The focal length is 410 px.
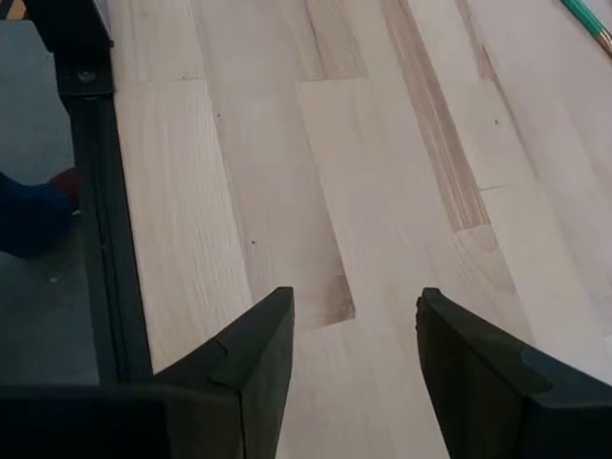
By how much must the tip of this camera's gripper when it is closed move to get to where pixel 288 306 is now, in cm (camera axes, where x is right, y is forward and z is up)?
(-1.7, -1.8, 0.2)

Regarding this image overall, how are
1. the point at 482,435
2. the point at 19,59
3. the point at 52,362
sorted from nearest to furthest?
the point at 482,435
the point at 52,362
the point at 19,59

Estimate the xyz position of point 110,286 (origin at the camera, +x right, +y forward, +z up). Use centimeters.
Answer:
(-8.3, 17.6, -2.4)

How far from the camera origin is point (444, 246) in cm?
21.7

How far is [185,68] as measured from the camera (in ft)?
0.707

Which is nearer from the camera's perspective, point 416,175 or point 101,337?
point 101,337

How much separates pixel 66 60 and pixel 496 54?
256 millimetres

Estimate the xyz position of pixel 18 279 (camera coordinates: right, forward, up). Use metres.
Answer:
(-0.605, 0.873, -0.106)

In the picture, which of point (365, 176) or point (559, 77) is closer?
point (365, 176)

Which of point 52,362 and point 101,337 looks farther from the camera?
point 52,362

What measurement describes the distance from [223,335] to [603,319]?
0.237m

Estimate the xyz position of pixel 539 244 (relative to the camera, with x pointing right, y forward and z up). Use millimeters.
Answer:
(134, 231, -8)

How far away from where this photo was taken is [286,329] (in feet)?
0.279

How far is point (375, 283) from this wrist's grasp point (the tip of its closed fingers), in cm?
9.6

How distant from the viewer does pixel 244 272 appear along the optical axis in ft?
0.623

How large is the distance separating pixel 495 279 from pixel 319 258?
3.84 inches

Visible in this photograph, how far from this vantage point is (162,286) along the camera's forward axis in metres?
0.181

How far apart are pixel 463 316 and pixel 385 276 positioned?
118 millimetres

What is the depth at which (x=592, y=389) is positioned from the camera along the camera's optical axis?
0.059 m

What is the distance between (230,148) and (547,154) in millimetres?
196

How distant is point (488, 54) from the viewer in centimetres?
27.1

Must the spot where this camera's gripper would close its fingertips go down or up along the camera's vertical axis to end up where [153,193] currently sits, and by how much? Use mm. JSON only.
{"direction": "up", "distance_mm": 36}

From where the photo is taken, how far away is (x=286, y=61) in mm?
231

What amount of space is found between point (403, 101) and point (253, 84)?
8.8cm

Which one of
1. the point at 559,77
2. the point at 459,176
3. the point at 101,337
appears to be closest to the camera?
the point at 101,337

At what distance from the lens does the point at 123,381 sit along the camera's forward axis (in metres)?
0.166

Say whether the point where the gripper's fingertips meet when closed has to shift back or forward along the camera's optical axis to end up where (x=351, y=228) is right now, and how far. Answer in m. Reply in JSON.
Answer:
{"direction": "forward", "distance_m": 0.100}
